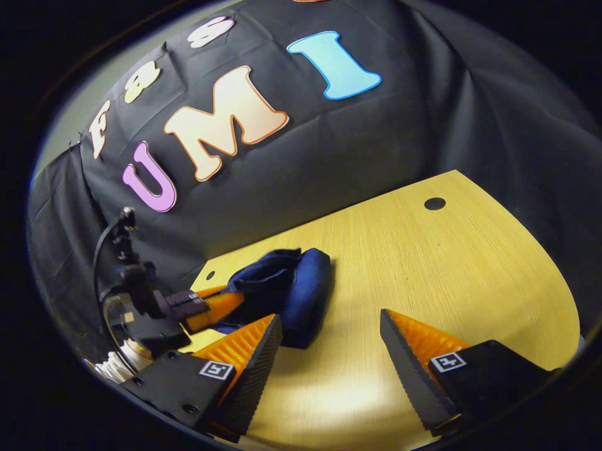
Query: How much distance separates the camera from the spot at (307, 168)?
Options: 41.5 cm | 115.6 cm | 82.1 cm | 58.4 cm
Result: 58.4 cm
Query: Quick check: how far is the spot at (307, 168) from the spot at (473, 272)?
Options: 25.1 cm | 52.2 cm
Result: 52.2 cm
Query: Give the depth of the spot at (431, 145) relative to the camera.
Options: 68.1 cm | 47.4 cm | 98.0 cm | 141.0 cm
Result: 47.4 cm
